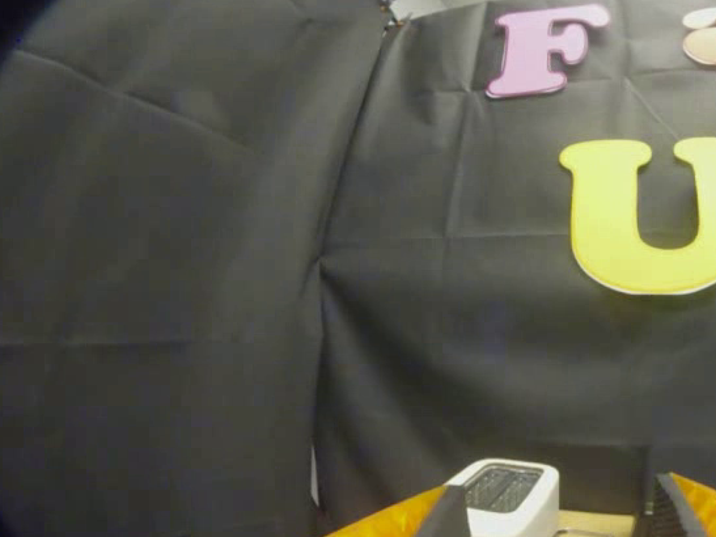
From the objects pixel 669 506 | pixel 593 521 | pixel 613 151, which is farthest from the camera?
pixel 613 151

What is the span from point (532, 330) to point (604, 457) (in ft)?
0.932

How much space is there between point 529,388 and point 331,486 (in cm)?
55.1

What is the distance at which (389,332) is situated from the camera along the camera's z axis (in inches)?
31.98

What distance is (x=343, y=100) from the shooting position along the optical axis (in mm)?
984

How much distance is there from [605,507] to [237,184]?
94.1 centimetres

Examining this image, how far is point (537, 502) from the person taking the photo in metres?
0.366

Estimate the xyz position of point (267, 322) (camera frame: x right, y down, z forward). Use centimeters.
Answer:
(-17.3, 10.6, 76.4)

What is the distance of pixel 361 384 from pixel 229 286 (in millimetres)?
343

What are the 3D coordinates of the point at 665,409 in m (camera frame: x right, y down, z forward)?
(0.463, 0.258, 0.489)

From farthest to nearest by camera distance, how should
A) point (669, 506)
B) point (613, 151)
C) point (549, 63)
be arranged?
1. point (549, 63)
2. point (613, 151)
3. point (669, 506)

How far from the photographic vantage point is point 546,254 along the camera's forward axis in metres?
0.661

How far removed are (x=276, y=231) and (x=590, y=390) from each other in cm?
65.8

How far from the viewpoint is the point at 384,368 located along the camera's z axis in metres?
0.814

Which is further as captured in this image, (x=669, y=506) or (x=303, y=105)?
(x=303, y=105)

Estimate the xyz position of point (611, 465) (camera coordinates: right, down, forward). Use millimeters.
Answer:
(391, 382, 531)

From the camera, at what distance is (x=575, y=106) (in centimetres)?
72.9

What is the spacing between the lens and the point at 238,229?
75.4cm

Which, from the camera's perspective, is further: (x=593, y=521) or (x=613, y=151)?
(x=613, y=151)

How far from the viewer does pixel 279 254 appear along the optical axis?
81.0cm

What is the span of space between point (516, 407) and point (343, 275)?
0.461 meters

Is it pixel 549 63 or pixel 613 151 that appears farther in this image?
pixel 549 63

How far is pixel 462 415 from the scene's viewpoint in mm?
706
